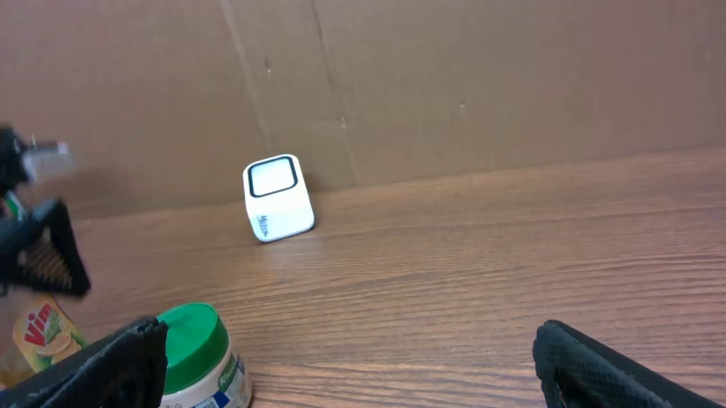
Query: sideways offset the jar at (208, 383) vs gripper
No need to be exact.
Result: left 4 in
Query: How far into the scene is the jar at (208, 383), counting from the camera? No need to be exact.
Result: 10 in
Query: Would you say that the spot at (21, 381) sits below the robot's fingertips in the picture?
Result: yes
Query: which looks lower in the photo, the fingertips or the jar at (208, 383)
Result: the jar at (208, 383)
